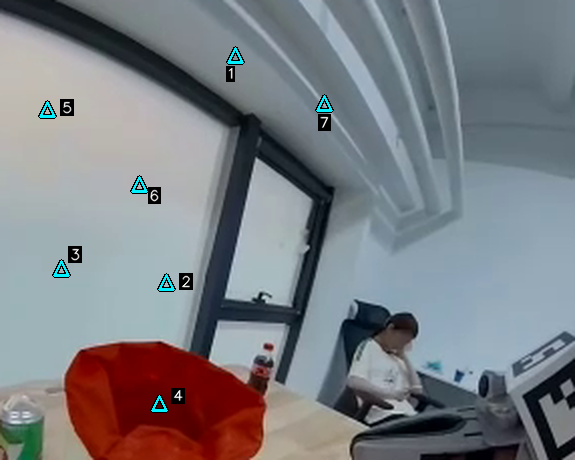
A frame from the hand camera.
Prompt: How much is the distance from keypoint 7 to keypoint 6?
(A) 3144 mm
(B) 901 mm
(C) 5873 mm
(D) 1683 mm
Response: (B)

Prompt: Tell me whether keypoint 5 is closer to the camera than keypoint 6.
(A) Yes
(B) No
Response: (A)

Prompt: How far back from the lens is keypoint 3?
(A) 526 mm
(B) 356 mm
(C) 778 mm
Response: (C)

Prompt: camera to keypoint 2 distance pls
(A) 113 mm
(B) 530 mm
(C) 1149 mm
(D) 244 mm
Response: (C)

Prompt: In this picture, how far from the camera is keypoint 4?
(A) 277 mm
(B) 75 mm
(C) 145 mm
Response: (A)

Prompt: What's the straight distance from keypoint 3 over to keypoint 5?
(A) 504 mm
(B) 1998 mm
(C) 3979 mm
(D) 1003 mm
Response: (A)

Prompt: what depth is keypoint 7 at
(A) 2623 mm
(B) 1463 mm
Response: (B)

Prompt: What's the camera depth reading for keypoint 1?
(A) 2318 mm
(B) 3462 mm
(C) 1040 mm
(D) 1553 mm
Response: (C)

